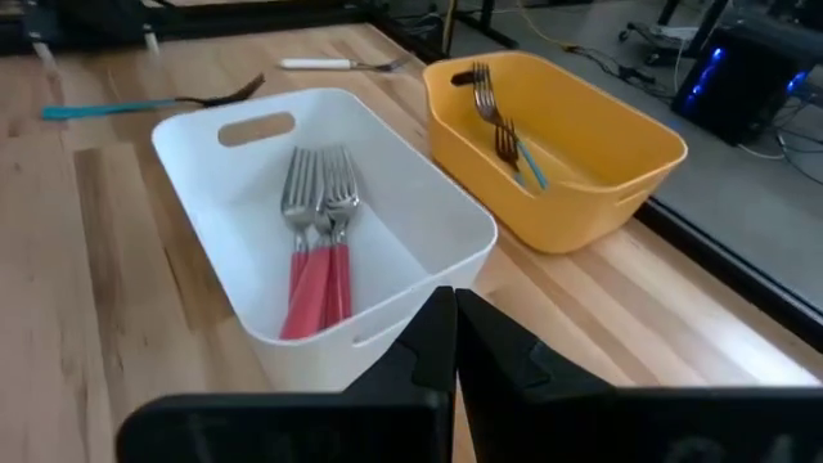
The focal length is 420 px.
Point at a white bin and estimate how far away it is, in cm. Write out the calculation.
Location: (421, 230)
Edge pixels: (216, 273), (432, 165)
Span in the image = √((432 − 216)² + (273 − 165)²) = 241 px
True span ≈ 16.3 cm
Distance from the camera = focal length × true span ÷ span in the image = 420 × 16.3 ÷ 241 = 28.4 cm
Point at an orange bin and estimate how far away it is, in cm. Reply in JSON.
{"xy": [605, 149], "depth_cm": 38.3}
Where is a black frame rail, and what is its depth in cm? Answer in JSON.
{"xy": [201, 21], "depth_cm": 55.6}
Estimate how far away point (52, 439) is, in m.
0.202
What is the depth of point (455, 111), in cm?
41.9
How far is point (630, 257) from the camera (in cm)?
34.5
